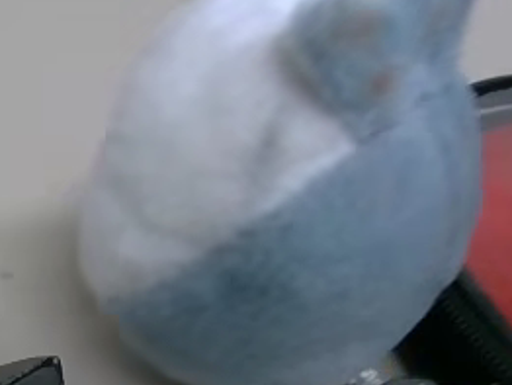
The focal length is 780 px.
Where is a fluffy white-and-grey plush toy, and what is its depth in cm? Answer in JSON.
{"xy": [280, 206], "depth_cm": 11.7}
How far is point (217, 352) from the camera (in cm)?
13.2
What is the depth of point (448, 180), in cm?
13.0
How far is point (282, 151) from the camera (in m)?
0.116
